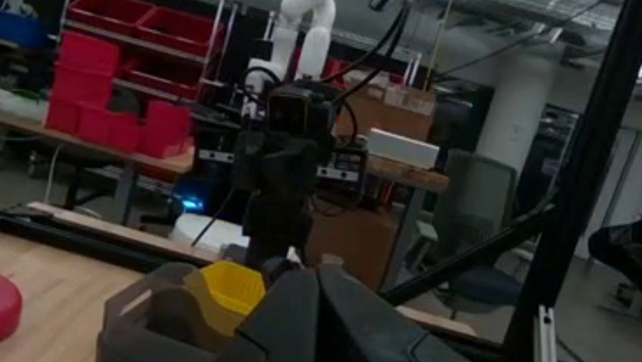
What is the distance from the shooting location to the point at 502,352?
84.1cm

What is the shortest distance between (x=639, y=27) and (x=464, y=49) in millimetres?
4434

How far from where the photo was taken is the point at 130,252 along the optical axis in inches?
30.63

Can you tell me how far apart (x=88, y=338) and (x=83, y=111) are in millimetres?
1454

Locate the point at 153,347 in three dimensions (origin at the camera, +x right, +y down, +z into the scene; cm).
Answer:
(-10.0, 9.9, 32.6)

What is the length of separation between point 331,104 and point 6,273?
41.4 centimetres

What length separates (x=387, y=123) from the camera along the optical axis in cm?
352.8

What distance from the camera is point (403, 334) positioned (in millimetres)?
76

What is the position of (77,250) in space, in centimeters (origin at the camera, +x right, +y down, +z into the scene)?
(-33.7, 9.7, 75.5)

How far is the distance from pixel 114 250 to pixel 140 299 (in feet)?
1.35

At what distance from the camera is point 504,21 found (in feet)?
16.29

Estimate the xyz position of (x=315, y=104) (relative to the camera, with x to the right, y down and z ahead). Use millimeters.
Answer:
(-7, -81, 606)

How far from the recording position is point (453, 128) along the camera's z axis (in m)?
4.97

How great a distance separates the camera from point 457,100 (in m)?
4.96

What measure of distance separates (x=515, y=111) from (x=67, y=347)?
4.91 m

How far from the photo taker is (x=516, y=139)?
196.03 inches

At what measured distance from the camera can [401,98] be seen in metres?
3.54
